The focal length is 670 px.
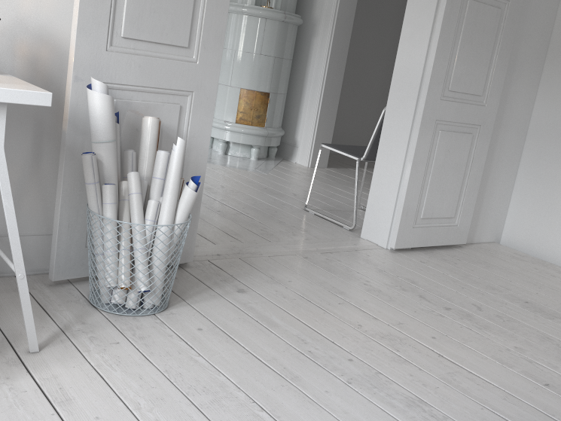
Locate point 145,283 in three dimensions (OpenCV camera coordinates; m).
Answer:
(-0.47, 0.26, 2.36)

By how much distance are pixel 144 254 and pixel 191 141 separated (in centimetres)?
61

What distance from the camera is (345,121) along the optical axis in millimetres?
7497

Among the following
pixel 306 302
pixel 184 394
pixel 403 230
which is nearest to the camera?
pixel 184 394

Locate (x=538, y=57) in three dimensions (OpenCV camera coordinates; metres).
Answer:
(1.64, -0.97, 4.21)

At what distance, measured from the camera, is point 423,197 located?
3816mm

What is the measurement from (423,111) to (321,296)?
51.2 inches

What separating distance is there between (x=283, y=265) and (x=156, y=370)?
4.26ft

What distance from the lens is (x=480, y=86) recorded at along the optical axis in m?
3.83

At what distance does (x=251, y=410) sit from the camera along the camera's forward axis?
1.88 m

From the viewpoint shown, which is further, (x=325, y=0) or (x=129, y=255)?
(x=325, y=0)

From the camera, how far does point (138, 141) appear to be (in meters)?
2.60

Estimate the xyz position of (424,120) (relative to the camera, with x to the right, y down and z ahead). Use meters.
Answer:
(0.78, -0.49, 3.62)

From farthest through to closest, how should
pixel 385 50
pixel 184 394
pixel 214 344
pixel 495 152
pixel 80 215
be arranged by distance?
pixel 385 50, pixel 495 152, pixel 80 215, pixel 214 344, pixel 184 394

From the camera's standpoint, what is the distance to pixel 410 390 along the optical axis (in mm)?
2160

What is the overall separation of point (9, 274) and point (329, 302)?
1.27 metres

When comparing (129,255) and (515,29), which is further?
(515,29)

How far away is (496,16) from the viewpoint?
3.75 metres

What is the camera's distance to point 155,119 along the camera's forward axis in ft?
8.27

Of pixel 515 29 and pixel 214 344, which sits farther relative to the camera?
pixel 515 29

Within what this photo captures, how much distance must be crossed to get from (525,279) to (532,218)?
79 centimetres

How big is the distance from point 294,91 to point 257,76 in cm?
60

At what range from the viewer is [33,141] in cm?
247
